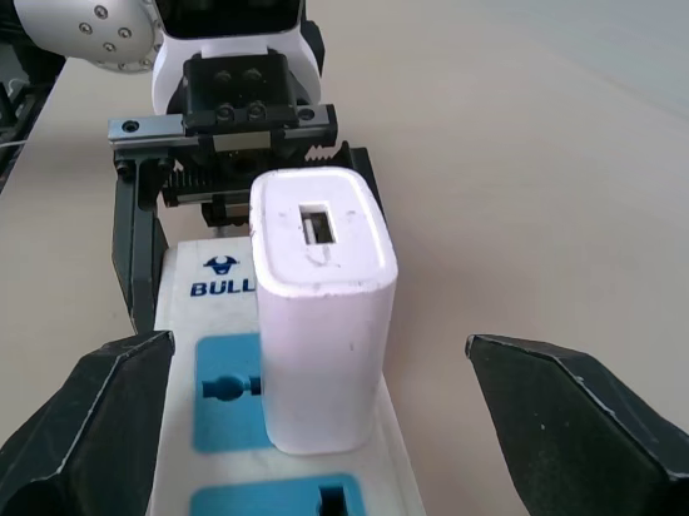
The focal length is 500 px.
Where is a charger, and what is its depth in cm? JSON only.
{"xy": [325, 314], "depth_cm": 8.7}
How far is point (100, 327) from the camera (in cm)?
18.8
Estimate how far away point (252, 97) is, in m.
0.164
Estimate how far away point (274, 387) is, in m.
0.099
